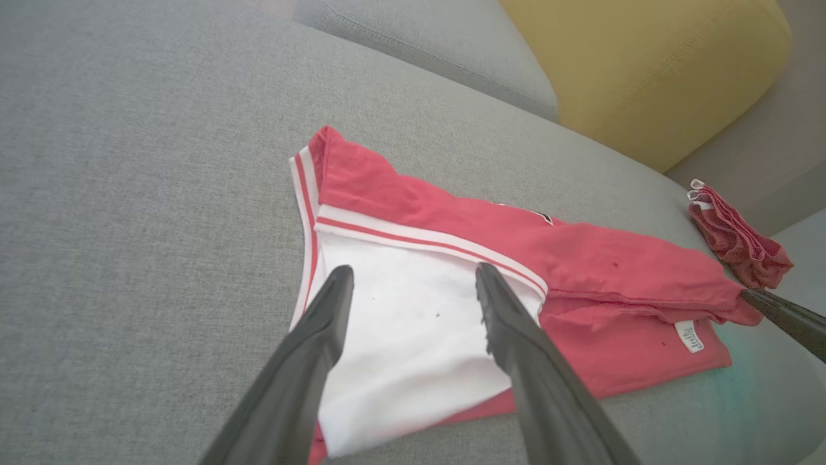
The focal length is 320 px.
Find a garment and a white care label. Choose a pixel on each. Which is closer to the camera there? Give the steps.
Garment: at (615, 285), depth ≈ 25.6 cm
White care label: at (686, 333), depth ≈ 29.4 cm
Depths: 25.6 < 29.4
Closer to the camera: garment
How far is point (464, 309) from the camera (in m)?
0.196
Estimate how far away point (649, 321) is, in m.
0.277
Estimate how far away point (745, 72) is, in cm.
55.6
